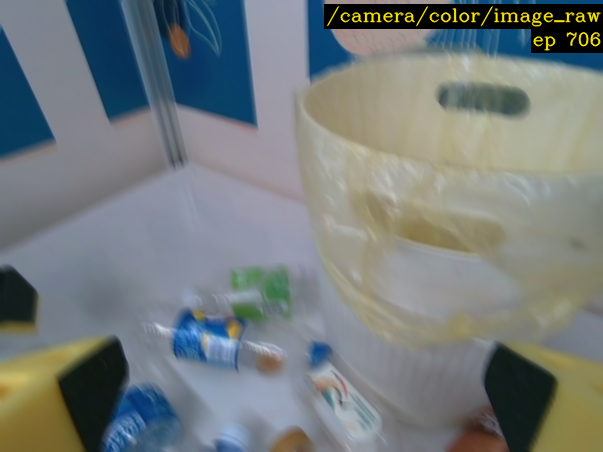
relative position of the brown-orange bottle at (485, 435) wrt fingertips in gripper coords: Go 6.1 inches to the right, 8.8 inches down and 5.1 inches forward.
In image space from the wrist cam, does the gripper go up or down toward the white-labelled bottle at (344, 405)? Camera frame says down.
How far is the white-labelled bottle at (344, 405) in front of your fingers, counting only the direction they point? 6.1 inches from the fingertips.
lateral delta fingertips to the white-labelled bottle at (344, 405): About 1.5 inches to the right, I think.
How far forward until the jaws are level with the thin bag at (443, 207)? It's 4.2 inches.
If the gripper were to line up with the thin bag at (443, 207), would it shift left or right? Right.
